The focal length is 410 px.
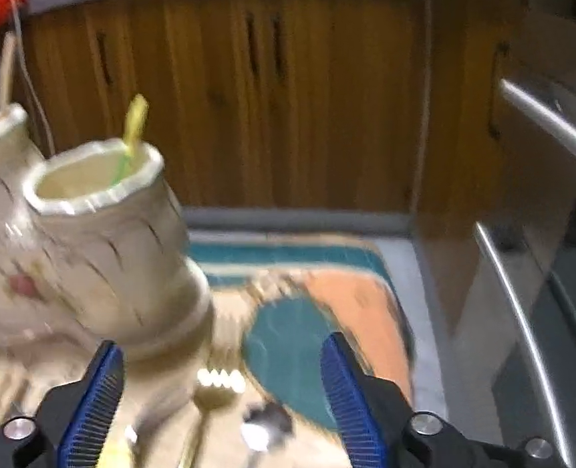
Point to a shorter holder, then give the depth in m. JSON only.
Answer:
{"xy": [117, 243], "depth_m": 0.194}

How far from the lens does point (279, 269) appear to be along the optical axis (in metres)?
0.320

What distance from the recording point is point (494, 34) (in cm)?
53.1

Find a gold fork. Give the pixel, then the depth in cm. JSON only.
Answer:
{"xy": [188, 461], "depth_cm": 18.8}

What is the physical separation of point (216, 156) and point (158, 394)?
0.964 m

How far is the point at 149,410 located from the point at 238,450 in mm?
60

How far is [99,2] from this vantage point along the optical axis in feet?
2.875

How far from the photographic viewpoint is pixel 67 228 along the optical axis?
0.182m

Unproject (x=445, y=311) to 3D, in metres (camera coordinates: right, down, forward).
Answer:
(0.347, 0.165, 0.842)

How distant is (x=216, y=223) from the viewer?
1.257m

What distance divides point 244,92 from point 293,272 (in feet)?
2.667

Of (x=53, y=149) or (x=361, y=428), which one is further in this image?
(x=53, y=149)

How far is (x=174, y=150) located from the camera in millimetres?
1122

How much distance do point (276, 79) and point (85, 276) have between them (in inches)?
35.64

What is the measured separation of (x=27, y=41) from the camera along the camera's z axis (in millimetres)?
928

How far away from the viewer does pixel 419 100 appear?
99.1cm

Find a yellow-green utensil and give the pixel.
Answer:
(131, 136)

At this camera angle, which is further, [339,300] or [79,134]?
[79,134]

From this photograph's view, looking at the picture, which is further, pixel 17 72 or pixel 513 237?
pixel 17 72

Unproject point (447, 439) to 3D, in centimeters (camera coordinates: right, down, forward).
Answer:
(3.4, 4.1, 7.2)
